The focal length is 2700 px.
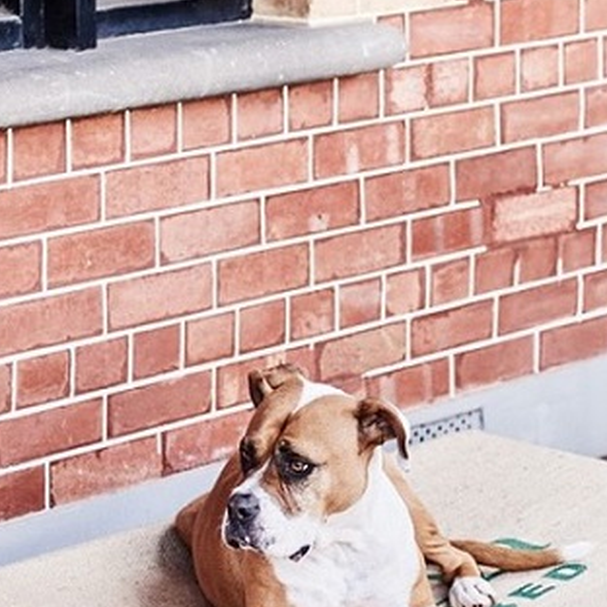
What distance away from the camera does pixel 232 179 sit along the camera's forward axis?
5.37 m

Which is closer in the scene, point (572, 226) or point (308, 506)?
point (308, 506)

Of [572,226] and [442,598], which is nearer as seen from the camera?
[442,598]

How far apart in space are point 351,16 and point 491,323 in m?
0.85

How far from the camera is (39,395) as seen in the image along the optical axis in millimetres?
5093

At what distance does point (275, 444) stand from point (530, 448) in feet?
4.42

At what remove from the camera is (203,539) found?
4.63m

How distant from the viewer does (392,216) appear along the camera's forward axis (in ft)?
18.9

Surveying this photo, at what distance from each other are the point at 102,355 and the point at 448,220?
1037 millimetres

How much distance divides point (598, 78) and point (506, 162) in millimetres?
354

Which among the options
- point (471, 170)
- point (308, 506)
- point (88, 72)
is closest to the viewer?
point (308, 506)

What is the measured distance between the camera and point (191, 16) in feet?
18.0

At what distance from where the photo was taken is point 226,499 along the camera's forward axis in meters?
4.59

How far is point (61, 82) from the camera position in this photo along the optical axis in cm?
495

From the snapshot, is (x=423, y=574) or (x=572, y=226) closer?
(x=423, y=574)

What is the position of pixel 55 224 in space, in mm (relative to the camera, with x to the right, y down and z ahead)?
(-460, -146, 5051)

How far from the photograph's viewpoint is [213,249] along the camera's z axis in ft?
17.6

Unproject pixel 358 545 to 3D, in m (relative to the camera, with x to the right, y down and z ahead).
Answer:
(0.09, 0.39, 4.36)

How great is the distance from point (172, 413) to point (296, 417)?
114 centimetres

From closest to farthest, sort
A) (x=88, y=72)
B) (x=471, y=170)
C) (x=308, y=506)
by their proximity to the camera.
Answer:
(x=308, y=506) → (x=88, y=72) → (x=471, y=170)

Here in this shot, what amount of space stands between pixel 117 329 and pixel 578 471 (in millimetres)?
948

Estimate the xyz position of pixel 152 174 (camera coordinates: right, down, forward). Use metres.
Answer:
(-0.29, -0.25, 5.21)

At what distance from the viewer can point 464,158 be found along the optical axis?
5.91 meters
